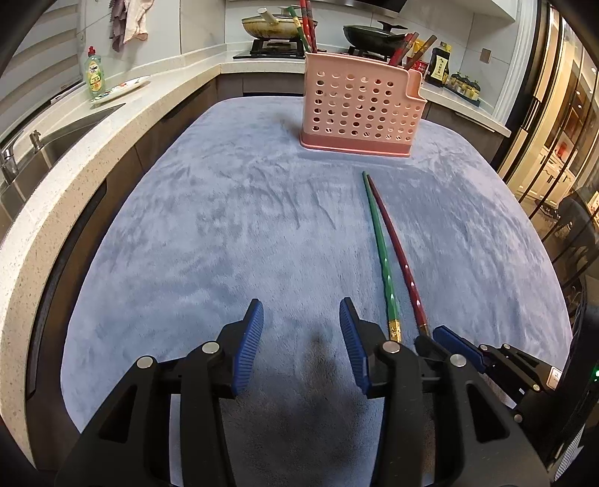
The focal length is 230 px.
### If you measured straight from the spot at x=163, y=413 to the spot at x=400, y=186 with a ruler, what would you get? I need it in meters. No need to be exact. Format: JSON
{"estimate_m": 0.32}

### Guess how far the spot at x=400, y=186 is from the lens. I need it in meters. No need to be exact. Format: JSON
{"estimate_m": 0.28}

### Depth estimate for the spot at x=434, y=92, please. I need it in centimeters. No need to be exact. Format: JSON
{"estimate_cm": 64}

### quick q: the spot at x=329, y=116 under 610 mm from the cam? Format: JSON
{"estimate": true}

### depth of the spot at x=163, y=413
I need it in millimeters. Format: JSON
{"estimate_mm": 54}

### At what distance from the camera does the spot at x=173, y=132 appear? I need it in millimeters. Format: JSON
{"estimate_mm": 413}

